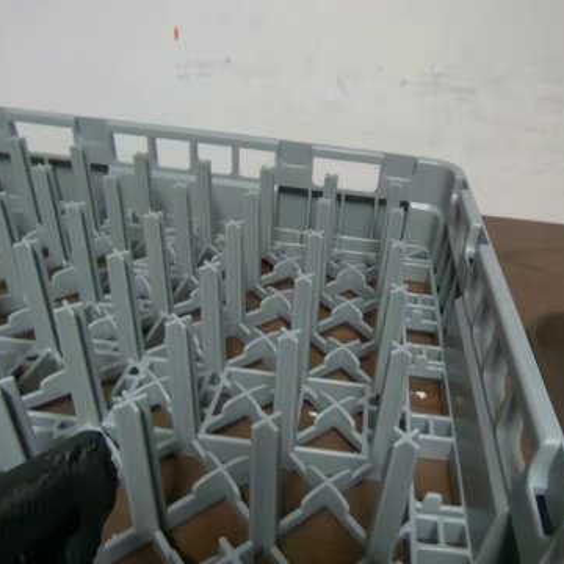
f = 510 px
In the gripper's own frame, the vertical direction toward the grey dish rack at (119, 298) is down.
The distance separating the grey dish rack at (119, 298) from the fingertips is 9.3 inches.
